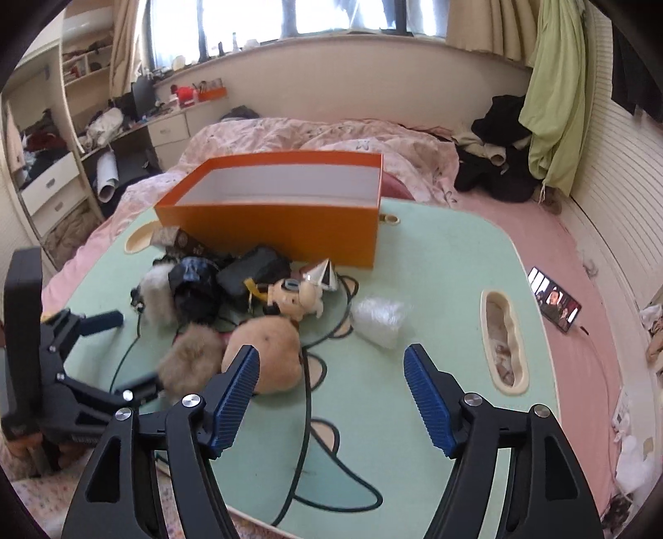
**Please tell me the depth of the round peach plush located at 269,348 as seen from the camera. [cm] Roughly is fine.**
15 cm

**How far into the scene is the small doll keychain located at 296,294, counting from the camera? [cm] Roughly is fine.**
18 cm

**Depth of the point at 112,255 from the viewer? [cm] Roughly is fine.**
28 cm

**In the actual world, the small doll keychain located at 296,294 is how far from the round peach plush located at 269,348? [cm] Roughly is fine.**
5 cm

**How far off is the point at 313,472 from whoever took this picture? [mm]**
125 mm

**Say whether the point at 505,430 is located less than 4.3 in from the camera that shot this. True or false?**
true

